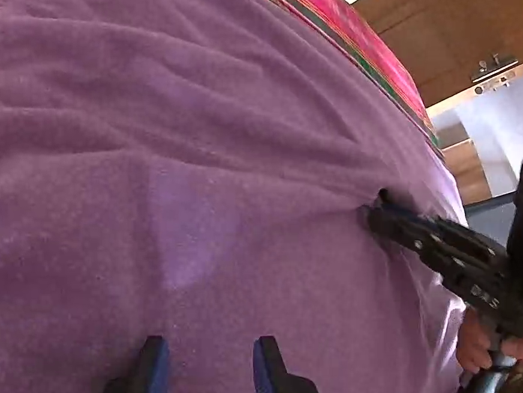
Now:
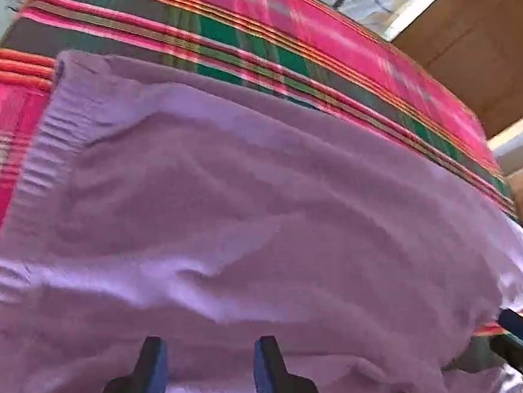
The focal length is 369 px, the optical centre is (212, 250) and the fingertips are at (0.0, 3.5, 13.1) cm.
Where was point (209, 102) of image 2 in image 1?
out of view
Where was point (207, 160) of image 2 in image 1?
out of view
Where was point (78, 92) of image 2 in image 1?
out of view
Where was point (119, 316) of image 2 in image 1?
[79, 81]
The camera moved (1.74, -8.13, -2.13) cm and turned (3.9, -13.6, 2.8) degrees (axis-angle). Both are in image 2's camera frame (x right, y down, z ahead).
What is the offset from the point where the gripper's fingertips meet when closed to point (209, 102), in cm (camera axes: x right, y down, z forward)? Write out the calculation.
In image 1: out of view, so can't triangulate
Depth ≈ 21.6 cm
Right of the camera ≈ -0.2 cm
Down from the camera ≈ -9.2 cm
Offset = (right, down, depth) - fingertips = (-0.2, -9.2, 21.6) - (0.0, 3.5, 13.1) = (-0.2, -12.7, 8.5) cm
Between the fingers? no
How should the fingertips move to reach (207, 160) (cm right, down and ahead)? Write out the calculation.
In image 1: out of view, so can't triangulate
Depth ≈ 20.4 cm
Right of the camera = (x - centre x) × depth / focal length = (207 - 212) × 20.4 / 369 = -0.3 cm
Down from the camera = (y - centre y) × depth / focal length = (160 - 250) × 20.4 / 369 = -5.0 cm
Offset = (right, down, depth) - fingertips = (-0.3, -5.0, 20.4) - (0.0, 3.5, 13.1) = (-0.3, -8.5, 7.3) cm
Between the fingers? no
